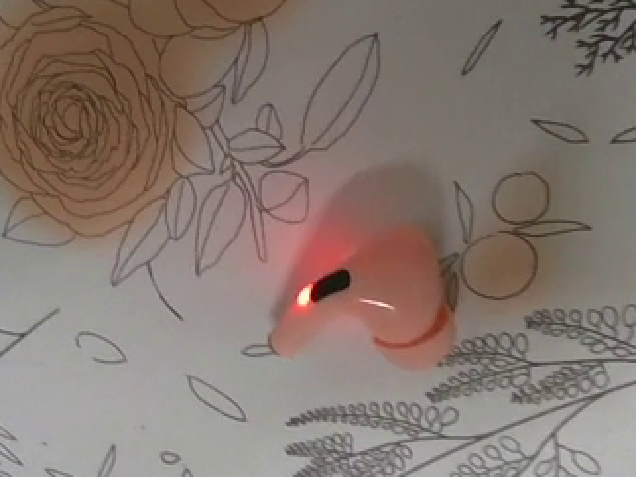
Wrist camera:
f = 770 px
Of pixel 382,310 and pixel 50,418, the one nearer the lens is pixel 382,310.
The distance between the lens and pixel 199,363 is 140mm.
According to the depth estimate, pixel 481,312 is 125mm from the camera.
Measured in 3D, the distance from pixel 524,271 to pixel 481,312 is 9mm.
